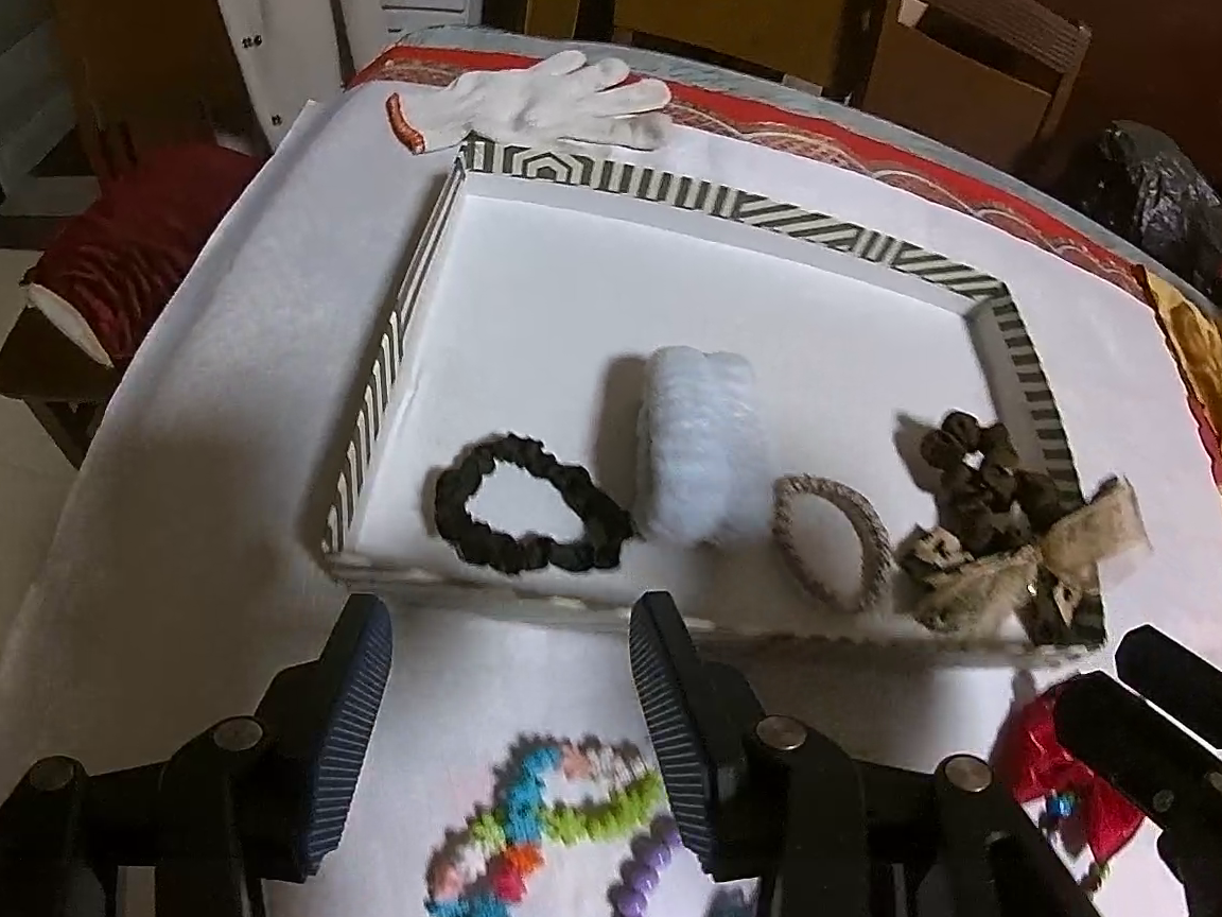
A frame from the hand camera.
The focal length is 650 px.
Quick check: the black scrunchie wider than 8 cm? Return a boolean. False
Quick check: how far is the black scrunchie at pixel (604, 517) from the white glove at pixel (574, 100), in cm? ~30.4 cm
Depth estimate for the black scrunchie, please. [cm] ~23.3 cm
